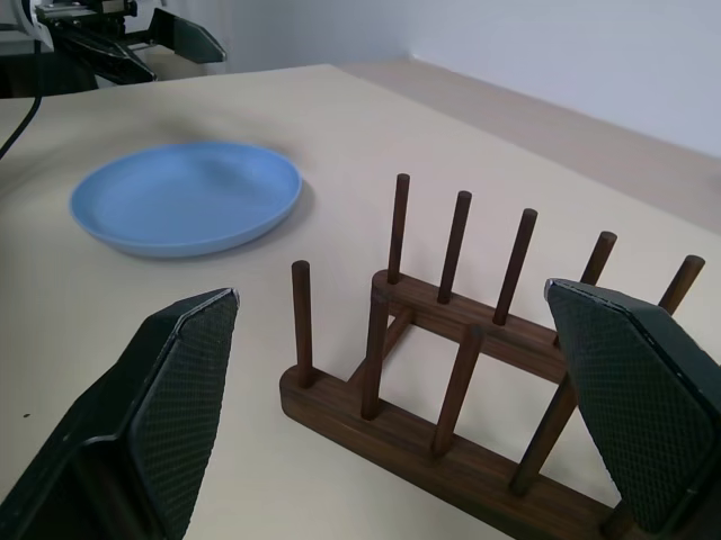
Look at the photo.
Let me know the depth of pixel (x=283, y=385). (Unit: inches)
Approx. 8.9 inches

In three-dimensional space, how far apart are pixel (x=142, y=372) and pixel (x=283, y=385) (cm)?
Approx. 16.7 centimetres

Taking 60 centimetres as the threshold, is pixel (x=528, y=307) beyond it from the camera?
No

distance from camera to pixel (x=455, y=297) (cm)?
Approx. 28.7 centimetres

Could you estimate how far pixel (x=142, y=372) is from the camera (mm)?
Approx. 65 millimetres

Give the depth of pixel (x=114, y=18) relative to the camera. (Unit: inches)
Approx. 13.6 inches

